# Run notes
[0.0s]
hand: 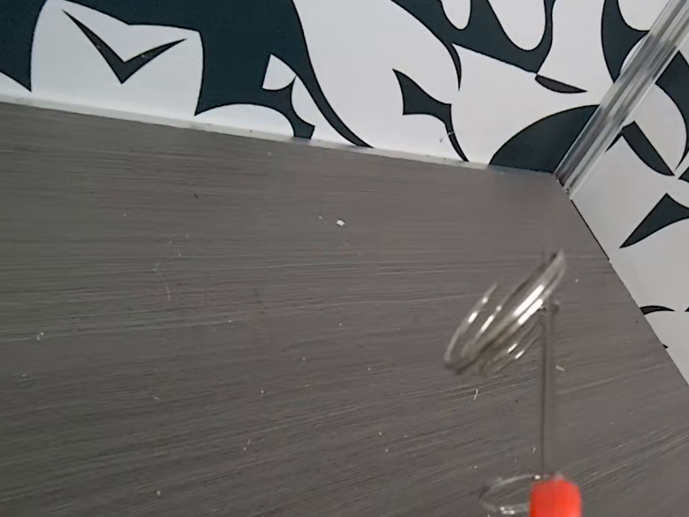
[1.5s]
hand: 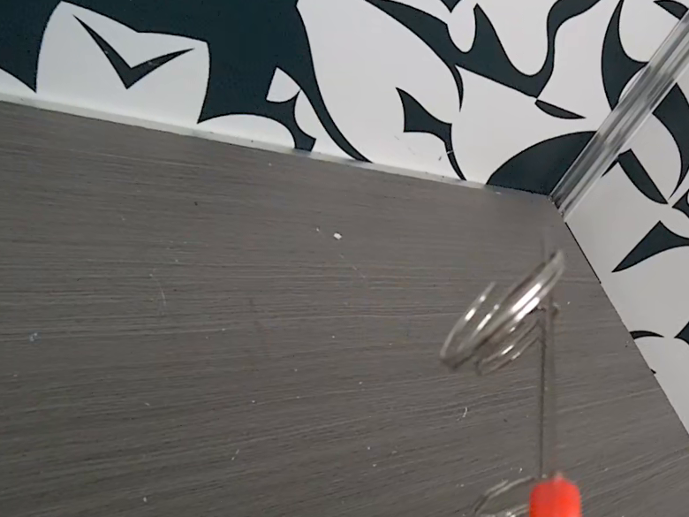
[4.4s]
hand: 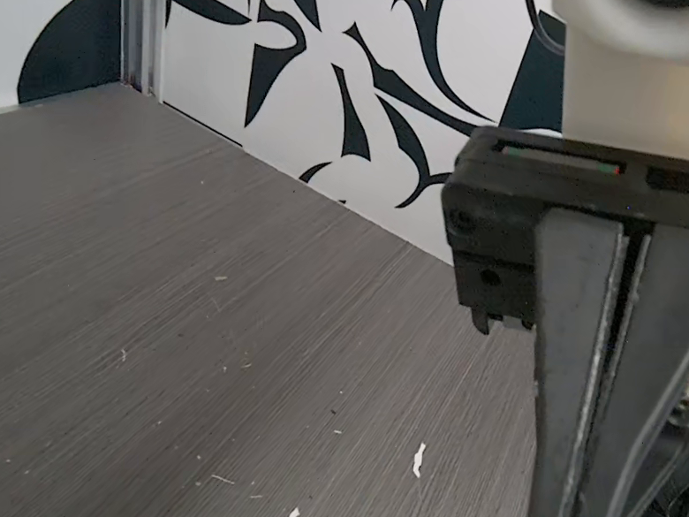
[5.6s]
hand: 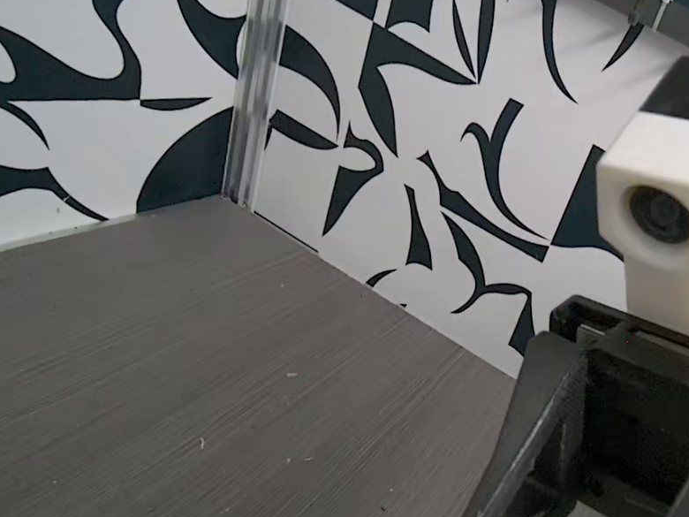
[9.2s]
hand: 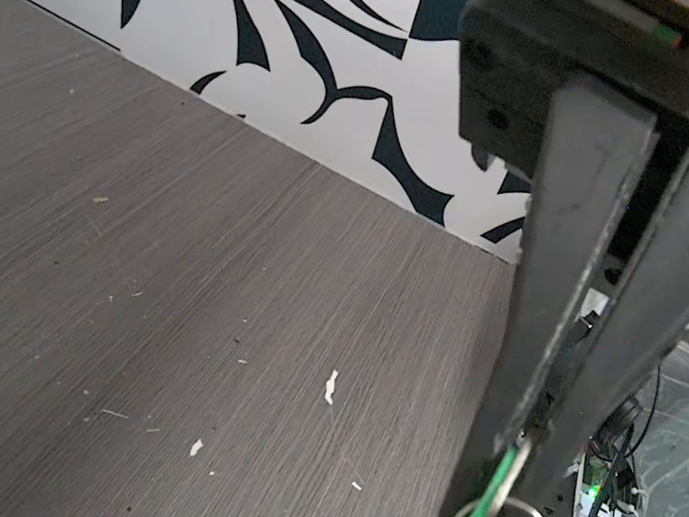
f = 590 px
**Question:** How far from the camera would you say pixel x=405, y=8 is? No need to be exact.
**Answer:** 0.70 metres

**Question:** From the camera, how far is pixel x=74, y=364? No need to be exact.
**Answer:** 0.50 metres

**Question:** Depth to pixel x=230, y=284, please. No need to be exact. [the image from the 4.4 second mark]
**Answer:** 0.65 metres

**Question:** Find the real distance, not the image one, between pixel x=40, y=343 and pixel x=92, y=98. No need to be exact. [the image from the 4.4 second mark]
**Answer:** 0.40 metres

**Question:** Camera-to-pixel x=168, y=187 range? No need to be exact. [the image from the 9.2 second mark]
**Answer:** 0.67 metres

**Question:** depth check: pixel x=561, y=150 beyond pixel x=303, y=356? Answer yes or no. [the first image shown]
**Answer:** yes

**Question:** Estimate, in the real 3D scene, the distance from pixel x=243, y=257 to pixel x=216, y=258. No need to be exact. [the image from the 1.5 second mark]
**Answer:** 0.02 metres

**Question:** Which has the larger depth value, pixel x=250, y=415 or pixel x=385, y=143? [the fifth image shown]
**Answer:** pixel x=385, y=143

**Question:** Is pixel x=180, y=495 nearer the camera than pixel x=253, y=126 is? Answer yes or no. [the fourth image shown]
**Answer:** yes

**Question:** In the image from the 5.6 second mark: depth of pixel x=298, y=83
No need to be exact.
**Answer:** 0.92 metres

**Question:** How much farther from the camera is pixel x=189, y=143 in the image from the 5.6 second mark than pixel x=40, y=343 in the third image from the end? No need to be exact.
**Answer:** 0.37 metres

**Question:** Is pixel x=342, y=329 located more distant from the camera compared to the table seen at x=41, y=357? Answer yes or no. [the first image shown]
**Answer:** yes

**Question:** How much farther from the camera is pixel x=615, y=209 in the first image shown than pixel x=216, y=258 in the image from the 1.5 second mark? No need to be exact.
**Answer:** 0.28 metres

